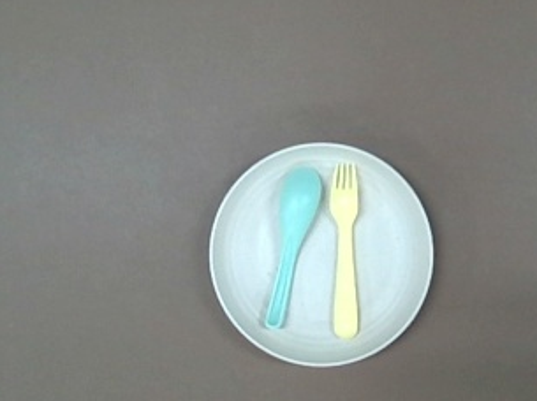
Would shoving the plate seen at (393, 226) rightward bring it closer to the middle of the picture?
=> No
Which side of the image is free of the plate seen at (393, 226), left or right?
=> Left
